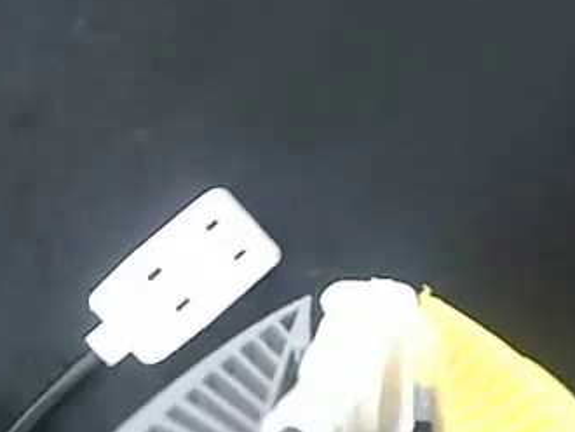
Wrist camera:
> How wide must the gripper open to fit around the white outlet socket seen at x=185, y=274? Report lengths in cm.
3.2
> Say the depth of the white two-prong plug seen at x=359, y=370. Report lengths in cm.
11.1
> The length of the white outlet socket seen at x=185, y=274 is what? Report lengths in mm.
61
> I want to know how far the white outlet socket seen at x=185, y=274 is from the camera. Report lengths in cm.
24.1
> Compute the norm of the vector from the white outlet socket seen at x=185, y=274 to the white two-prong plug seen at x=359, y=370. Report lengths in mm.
142
